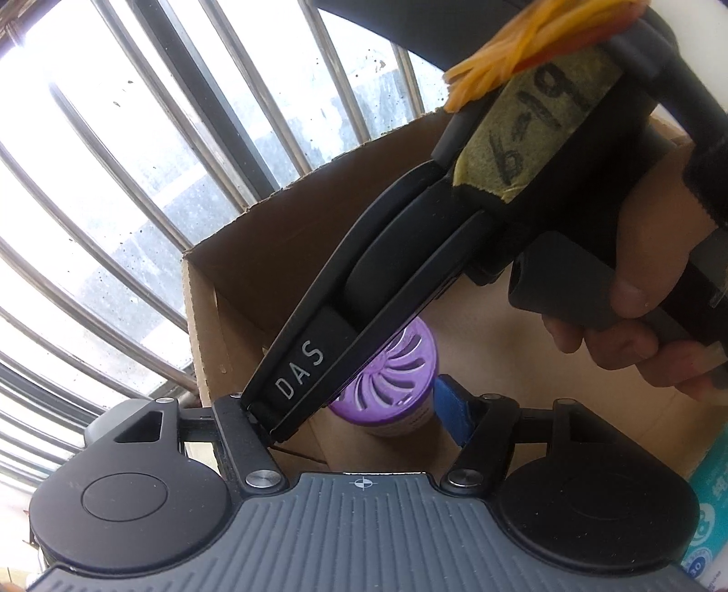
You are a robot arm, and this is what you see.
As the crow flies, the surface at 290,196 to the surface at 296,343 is 15.4 cm.
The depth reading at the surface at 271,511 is 4.9 cm.
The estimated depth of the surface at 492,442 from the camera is 7.0 cm.
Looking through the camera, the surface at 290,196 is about 21.3 cm away.
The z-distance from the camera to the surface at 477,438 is 7.2 cm.
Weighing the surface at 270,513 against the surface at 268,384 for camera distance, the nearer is the surface at 270,513.
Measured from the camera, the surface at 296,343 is 8.3 cm away.
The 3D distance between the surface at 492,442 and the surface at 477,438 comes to 0.4 cm.
